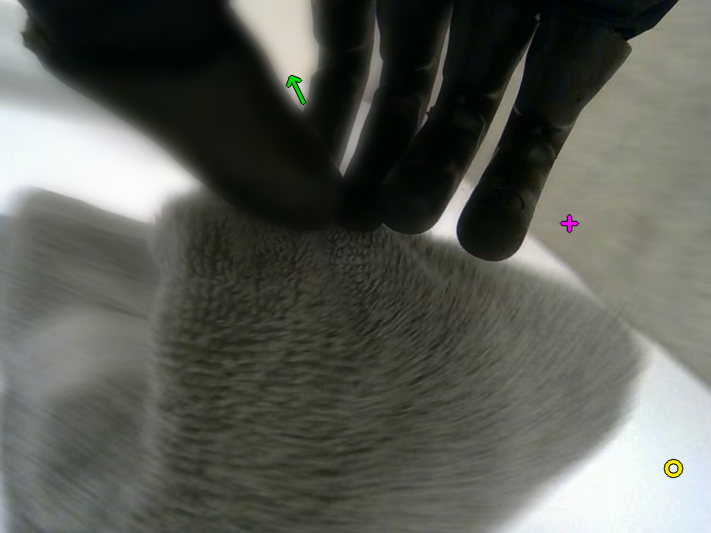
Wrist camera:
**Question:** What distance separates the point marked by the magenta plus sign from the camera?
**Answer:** 0.670 m

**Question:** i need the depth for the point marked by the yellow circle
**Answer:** 0.391 m

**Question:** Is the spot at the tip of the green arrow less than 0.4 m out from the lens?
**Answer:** no

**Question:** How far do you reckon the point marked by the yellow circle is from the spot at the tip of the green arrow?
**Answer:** 0.814 m

